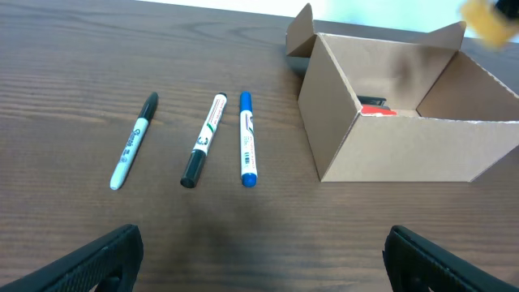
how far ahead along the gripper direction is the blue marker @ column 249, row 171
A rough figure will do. 15 centimetres
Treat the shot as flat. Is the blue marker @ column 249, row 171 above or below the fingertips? Above
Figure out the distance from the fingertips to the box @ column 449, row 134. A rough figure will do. 22 centimetres
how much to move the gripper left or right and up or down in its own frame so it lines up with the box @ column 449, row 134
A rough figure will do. Right: 17 centimetres, down: 2 centimetres
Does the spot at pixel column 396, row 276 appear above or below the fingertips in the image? Below
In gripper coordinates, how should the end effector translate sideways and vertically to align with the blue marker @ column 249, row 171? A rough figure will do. Left: 1 centimetre, then down: 6 centimetres
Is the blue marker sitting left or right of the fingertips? Left
